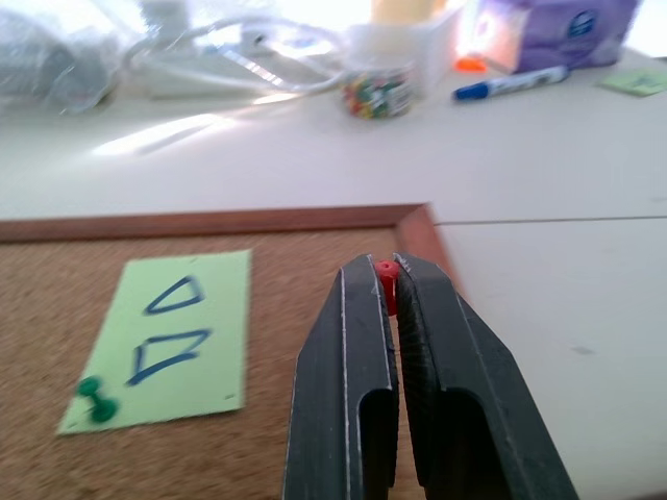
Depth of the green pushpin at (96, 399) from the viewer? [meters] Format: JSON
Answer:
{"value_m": 0.131}
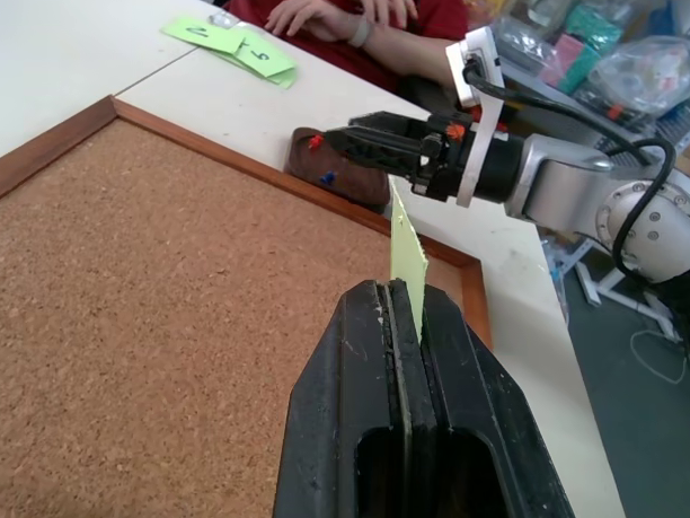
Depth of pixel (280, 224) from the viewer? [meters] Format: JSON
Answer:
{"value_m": 0.293}
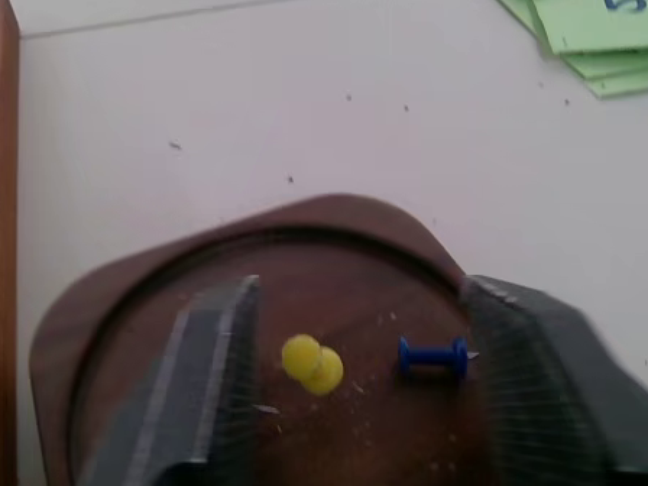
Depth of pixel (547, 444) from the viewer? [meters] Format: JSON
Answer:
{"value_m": 0.068}
